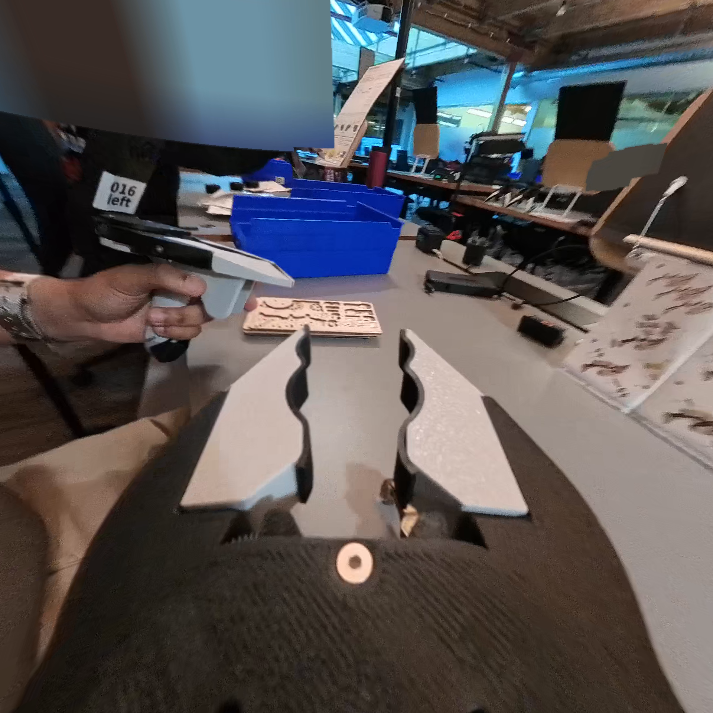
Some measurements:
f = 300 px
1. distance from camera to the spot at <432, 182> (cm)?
Roughly 235.3 cm.
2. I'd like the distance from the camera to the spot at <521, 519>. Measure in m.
I'd say 0.060 m.
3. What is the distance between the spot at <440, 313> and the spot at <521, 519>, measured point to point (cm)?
Best guess: 45.8 cm.
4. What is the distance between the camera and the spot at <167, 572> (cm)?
5.2 cm from the camera.
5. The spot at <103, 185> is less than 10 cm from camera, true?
No
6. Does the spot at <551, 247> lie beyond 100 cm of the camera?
Yes
